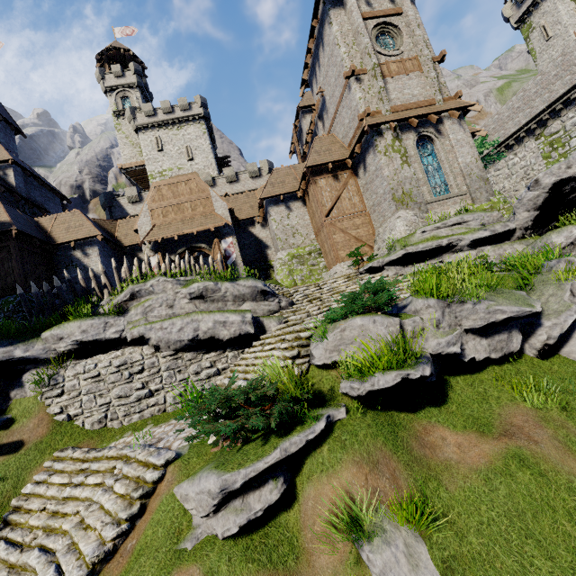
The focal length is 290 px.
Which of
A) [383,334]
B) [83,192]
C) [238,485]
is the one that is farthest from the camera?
[83,192]

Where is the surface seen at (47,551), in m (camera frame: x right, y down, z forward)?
(-5.16, 5.65, 6.18)

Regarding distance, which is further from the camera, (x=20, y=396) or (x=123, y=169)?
(x=123, y=169)

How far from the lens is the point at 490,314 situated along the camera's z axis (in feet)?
21.4

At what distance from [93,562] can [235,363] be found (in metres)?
6.97

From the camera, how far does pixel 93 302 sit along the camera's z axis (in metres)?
13.1

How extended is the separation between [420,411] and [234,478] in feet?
13.7

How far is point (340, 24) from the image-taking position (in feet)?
57.3

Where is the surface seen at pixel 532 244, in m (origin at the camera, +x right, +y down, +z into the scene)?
(10.15, -1.81, 11.97)

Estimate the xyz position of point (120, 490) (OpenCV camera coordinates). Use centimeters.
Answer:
(-365, 441, 626)

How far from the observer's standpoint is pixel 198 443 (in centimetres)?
674

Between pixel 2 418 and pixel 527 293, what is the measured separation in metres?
16.8

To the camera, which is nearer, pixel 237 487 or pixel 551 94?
pixel 237 487

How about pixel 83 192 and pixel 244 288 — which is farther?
pixel 83 192

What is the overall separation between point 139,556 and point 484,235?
51.6 feet

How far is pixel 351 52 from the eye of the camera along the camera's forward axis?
678 inches

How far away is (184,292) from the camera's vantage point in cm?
1212

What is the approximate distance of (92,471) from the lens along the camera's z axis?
798 cm

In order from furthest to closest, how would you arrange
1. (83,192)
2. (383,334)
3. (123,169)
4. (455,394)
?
(83,192) → (123,169) → (455,394) → (383,334)

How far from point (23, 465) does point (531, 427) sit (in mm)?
13527

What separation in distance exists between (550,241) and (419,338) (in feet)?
30.0

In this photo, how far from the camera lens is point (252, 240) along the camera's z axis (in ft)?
78.5

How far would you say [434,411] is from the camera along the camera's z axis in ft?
20.8
